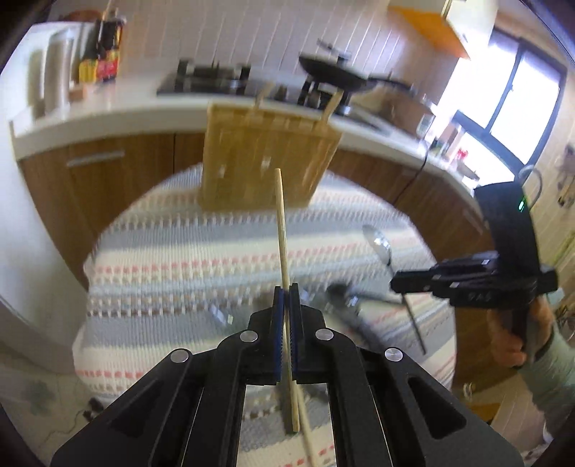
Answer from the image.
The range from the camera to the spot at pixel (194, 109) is 31 cm.
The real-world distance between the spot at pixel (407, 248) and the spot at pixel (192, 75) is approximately 71 cm.
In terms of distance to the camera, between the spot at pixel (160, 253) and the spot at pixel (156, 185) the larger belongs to the spot at pixel (156, 185).
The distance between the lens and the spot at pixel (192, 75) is 46 cm.
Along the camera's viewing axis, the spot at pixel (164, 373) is 5 cm out.
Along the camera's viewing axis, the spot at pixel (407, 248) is 40 cm out.
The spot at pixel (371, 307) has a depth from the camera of 28 cm.
